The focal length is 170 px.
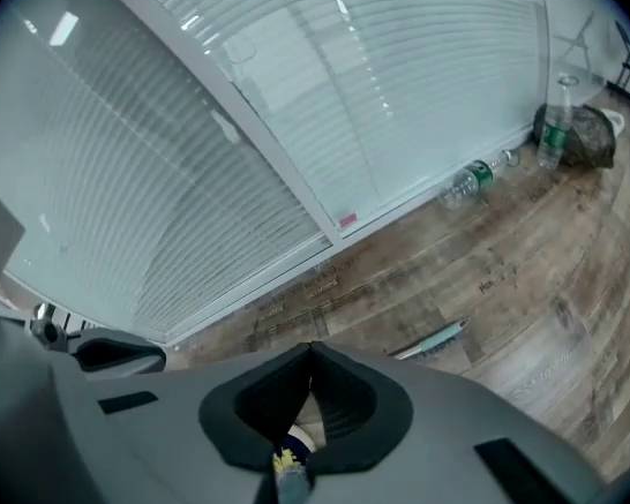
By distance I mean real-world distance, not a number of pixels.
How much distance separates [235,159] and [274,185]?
0.323 feet

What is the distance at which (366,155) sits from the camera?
367 millimetres

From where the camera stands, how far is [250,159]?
32.0cm

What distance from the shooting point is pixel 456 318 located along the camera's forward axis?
0.995 feet

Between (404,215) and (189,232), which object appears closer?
(189,232)

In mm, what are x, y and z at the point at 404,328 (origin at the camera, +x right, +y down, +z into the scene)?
(203, 171, 350)

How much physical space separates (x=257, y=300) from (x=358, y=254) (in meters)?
0.39

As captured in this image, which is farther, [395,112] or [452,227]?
[452,227]

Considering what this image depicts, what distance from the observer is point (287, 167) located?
31.9cm

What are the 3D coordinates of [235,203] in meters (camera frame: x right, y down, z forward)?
(-0.184, -0.114, 0.379)

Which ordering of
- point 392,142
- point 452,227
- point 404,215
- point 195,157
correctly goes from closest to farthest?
point 195,157 → point 392,142 → point 452,227 → point 404,215

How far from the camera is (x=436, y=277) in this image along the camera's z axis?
36.8cm

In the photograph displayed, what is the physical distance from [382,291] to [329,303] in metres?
0.15

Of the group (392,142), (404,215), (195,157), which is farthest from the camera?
(404,215)

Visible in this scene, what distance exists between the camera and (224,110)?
0.24m

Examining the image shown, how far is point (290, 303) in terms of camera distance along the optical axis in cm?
53.3

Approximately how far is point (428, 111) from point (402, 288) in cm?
43.6

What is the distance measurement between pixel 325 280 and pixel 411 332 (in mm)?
270

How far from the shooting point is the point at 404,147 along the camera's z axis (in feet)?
1.20

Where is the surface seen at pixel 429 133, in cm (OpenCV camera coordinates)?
(28.7, -29.9, 34.4)

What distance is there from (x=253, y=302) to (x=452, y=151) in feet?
2.67

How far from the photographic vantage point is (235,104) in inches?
8.39

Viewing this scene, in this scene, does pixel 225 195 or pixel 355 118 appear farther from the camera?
pixel 225 195
